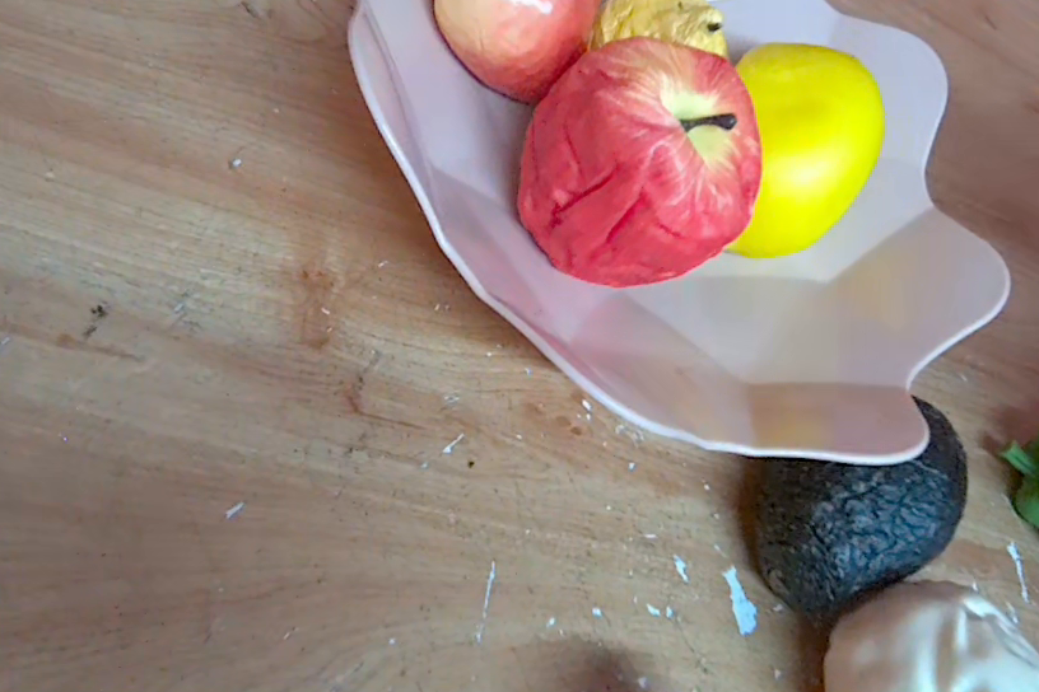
Prompt: width of the red wrinkled fruit at (643, 130)?
A) 4.7 cm
B) 10.7 cm
C) 7.1 cm
D) 16.0 cm
Response: C)

Prompt: nearer the camera? the fruit bowl or the red wrinkled fruit at (643, 130)
A) the red wrinkled fruit
B) the fruit bowl
Response: A)

Prompt: distance the red wrinkled fruit at (643, 130) and the fruit bowl at (763, 358)
A) 9.4 cm
B) 19.5 cm
C) 4.5 cm
Response: A)

